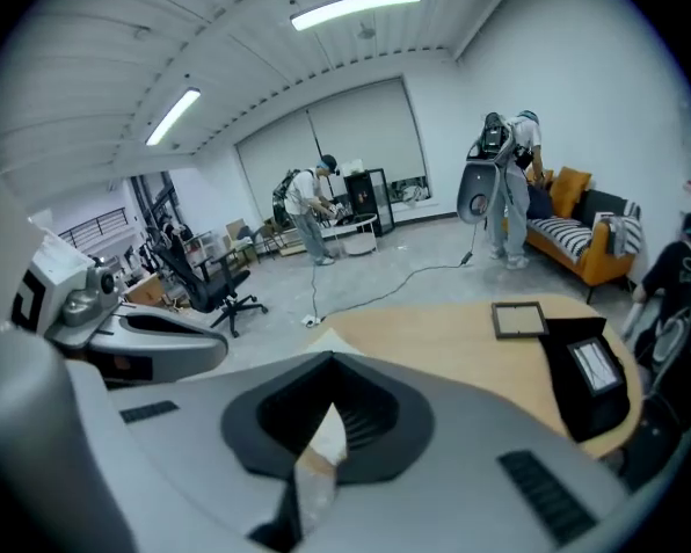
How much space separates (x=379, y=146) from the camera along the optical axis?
259.1 cm

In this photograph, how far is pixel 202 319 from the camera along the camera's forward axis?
1802 millimetres

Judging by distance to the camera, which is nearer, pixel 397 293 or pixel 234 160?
pixel 397 293

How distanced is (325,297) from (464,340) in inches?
54.04

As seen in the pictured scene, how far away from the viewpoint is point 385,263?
1.92 m

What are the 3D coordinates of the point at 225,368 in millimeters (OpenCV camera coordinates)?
(-921, 724, 1115)

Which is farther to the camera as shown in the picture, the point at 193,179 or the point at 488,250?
the point at 193,179

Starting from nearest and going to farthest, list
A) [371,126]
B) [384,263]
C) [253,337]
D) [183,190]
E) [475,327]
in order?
[475,327]
[253,337]
[384,263]
[371,126]
[183,190]

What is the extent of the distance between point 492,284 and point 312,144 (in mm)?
3373

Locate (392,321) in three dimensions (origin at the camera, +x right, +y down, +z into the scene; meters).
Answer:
(0.145, 0.140, 0.526)

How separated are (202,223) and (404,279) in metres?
4.74

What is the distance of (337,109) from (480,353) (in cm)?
370.8

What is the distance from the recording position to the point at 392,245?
235.4 cm

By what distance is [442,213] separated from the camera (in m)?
2.86

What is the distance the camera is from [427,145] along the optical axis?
7.756ft

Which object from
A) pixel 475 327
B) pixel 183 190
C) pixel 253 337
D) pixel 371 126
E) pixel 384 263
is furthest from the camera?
pixel 183 190

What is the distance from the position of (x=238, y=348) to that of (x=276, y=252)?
2.68 m

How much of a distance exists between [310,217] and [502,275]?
82.77 inches

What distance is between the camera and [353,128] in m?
2.48

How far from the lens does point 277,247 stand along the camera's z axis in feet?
11.09

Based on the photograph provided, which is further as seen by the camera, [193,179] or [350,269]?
[193,179]

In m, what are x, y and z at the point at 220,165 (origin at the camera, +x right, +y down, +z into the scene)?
(-2.645, -2.357, 2.824)

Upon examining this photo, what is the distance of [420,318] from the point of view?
1.643ft
